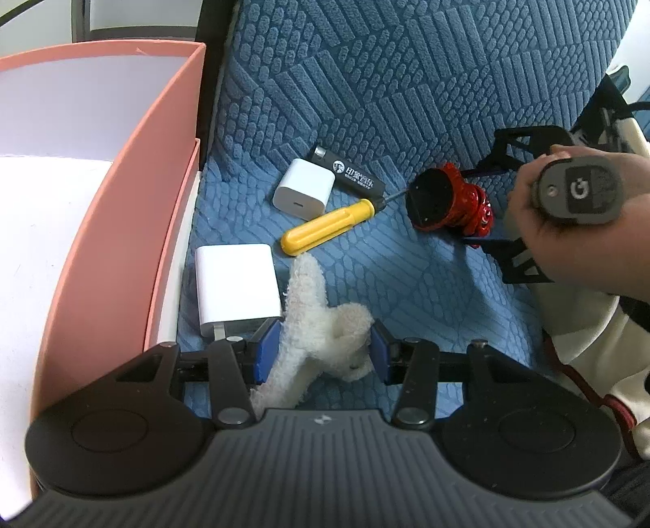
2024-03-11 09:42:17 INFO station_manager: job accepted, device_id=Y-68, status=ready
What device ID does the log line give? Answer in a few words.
Y-68
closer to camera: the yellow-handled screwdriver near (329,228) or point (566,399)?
Point (566,399)
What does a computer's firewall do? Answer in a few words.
Blocks unwanted network traffic
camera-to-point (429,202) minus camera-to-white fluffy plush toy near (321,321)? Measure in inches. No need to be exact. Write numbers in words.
Six inches
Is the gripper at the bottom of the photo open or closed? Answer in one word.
Open
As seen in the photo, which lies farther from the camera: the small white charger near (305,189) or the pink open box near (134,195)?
The small white charger
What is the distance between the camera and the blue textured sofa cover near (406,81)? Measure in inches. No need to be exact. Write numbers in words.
Nine inches
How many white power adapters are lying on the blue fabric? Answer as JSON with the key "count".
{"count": 2}
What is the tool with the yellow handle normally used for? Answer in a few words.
Turning screws
